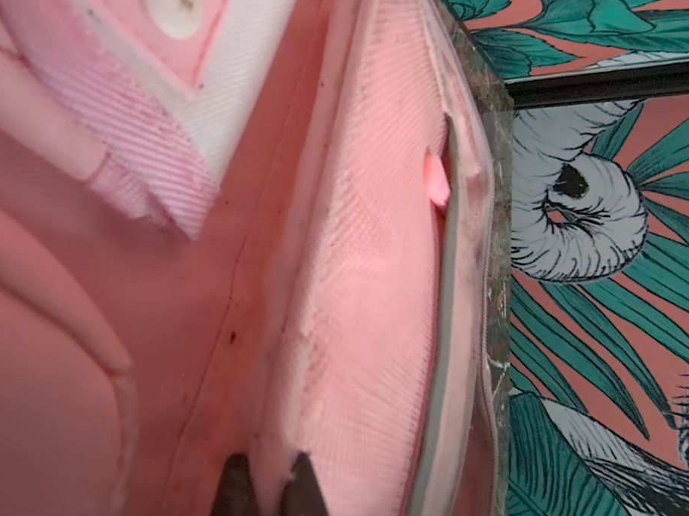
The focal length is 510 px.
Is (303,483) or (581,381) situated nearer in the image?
(303,483)

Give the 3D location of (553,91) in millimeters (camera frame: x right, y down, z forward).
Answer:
(266, -207, 691)

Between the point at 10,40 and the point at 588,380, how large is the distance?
733 mm

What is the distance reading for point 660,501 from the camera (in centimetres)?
66.5

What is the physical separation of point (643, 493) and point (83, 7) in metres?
0.760

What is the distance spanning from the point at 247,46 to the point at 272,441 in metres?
0.070

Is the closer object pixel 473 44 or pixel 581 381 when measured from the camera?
pixel 473 44

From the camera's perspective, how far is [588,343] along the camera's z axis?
0.693 metres

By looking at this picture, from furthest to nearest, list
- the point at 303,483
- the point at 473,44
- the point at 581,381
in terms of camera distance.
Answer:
the point at 581,381, the point at 473,44, the point at 303,483

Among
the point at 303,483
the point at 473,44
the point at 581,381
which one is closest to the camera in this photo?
the point at 303,483

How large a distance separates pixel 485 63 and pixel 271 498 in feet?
1.662

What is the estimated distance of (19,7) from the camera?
0.059 meters

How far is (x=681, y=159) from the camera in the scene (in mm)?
649

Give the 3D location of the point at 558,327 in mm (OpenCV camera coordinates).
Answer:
(262, 76, 708)

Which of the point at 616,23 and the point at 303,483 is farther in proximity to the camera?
the point at 616,23

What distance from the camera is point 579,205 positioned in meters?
0.696

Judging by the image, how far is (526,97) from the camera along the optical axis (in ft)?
2.314

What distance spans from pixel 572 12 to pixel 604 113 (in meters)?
0.208

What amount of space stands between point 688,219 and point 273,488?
692mm

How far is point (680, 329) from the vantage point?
654mm

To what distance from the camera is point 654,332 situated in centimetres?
66.4

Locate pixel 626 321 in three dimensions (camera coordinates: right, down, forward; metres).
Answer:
(0.327, 0.064, 0.676)

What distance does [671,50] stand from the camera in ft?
1.986
